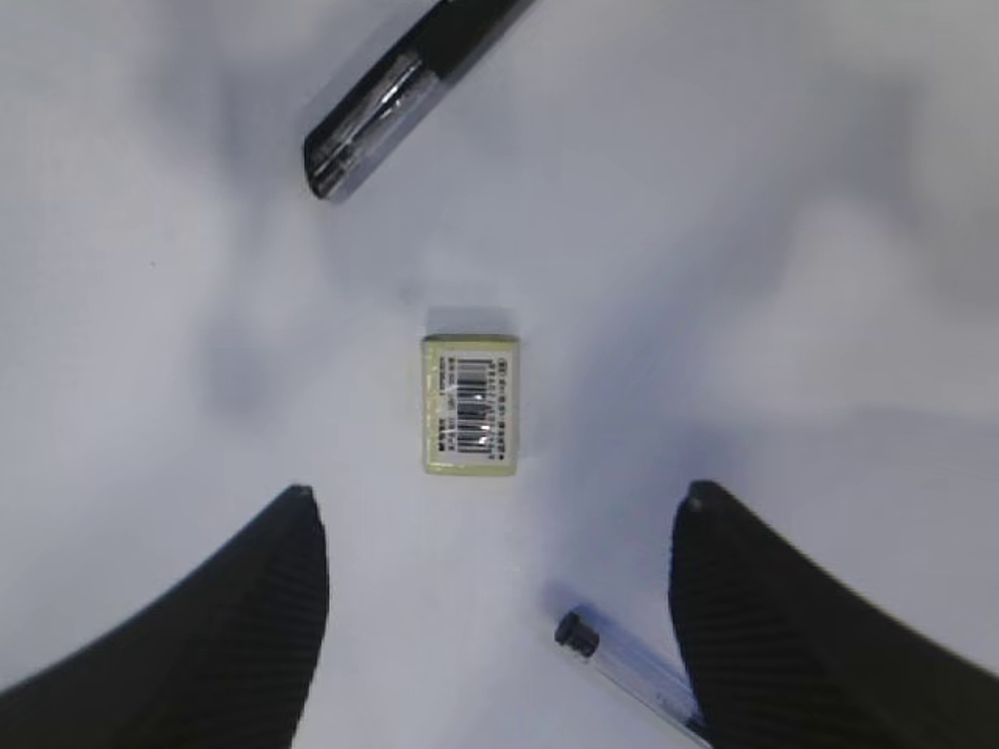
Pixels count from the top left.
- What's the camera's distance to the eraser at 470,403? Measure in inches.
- The eraser at 470,403 lies at roughly 6.8 in from the camera.
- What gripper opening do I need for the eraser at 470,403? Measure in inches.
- The real-world width of the eraser at 470,403 is close to 0.9 in.
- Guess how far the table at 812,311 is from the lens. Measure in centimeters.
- The camera sees the table at 812,311 at a depth of 17.6 cm.
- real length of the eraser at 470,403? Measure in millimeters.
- At its longest, the eraser at 470,403 measures roughly 32 mm.
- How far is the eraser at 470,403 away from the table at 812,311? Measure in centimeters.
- The real-world distance between the eraser at 470,403 and the table at 812,311 is approximately 8.1 cm.
